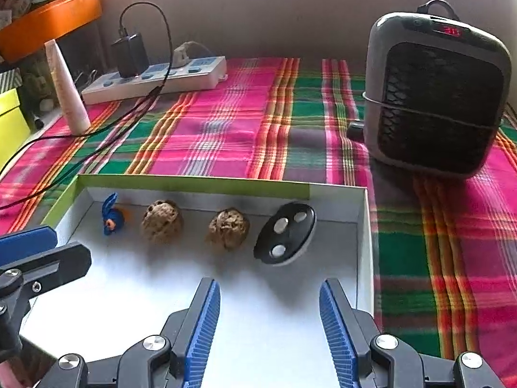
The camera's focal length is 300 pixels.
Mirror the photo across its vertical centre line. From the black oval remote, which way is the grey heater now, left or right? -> Left.
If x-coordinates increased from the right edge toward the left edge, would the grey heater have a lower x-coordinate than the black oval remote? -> Yes.
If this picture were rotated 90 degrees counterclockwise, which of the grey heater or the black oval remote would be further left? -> The grey heater.
